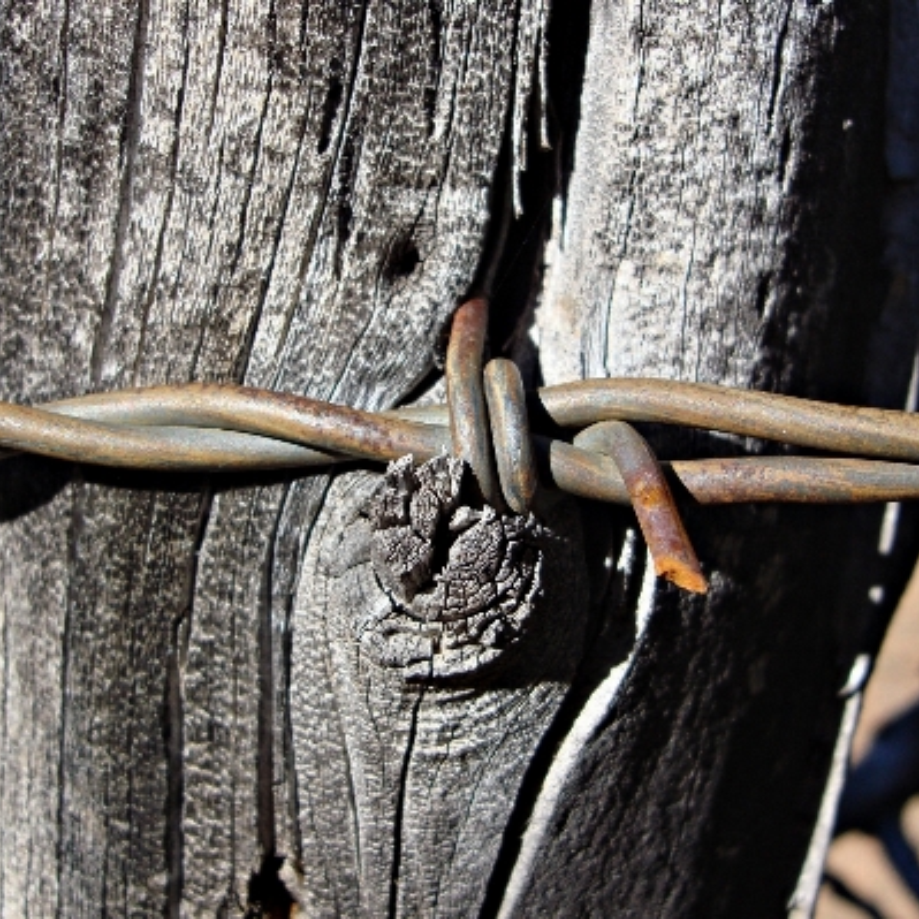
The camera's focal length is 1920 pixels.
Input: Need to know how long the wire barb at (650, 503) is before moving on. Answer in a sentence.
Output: The estimate for the length of the wire barb at (650, 503) is 0.7 inches.
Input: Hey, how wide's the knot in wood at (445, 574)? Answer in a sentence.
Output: A grasp on the knot in wood at (445, 574) requires a jaw opening of about 0.6 inches.
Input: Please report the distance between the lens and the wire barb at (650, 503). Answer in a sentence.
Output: By my estimate, the wire barb at (650, 503) is 6.5 inches from the camera.
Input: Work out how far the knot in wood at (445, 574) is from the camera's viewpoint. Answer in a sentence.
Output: The camera sees the knot in wood at (445, 574) at a depth of 6.7 inches.
